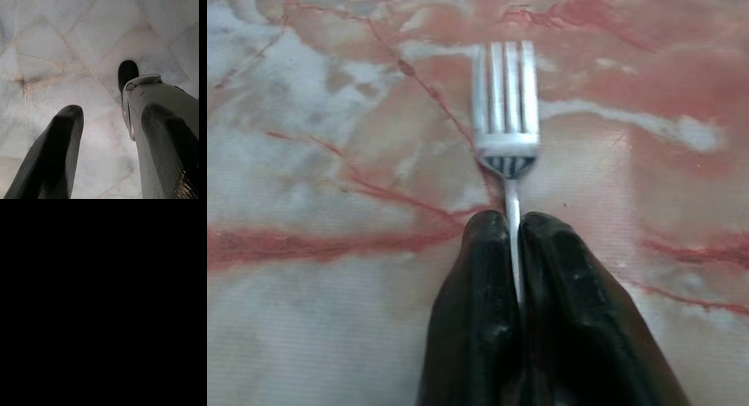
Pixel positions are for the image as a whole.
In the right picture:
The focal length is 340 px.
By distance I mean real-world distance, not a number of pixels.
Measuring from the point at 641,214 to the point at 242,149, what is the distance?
0.150m

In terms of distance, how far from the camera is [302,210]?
11.8 cm

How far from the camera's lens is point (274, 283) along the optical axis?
105mm

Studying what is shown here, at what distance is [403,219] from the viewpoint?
0.376 ft

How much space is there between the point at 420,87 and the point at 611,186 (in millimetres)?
88

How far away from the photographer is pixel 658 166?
12.1 centimetres

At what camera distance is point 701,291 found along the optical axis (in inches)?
3.90

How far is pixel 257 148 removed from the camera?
132 millimetres

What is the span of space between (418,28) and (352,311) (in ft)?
0.445

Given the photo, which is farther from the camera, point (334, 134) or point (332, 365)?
point (334, 134)

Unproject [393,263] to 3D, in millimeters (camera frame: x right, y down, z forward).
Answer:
(-27, 20, 107)

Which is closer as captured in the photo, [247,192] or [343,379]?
[343,379]

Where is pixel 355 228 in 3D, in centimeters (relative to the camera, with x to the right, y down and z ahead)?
(-4.2, 0.9, 11.4)

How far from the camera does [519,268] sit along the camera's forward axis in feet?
0.336

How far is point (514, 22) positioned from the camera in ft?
0.542

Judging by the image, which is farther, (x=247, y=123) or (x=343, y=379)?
(x=247, y=123)

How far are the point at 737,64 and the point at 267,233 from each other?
7.84 inches

